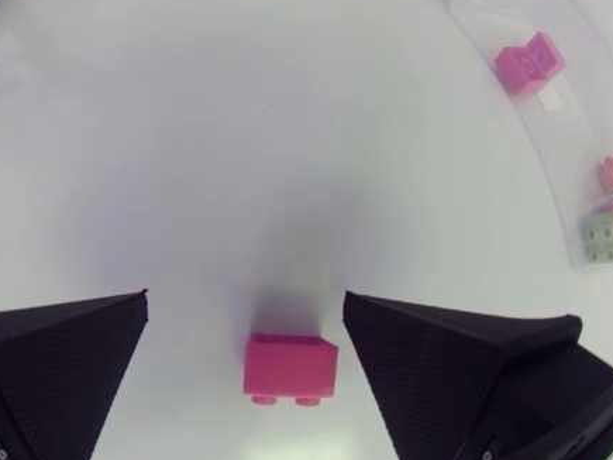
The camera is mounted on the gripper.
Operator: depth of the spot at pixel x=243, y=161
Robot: 14.7 cm
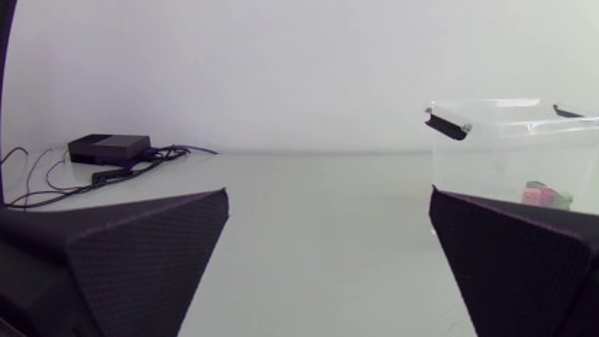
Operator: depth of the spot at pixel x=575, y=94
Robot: 66.9 cm
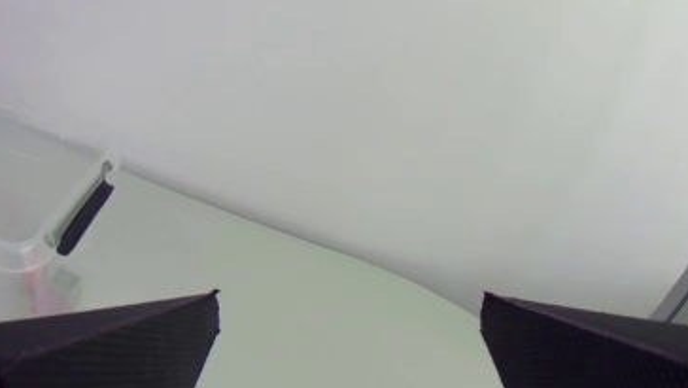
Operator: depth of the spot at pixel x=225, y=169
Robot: 65.2 cm
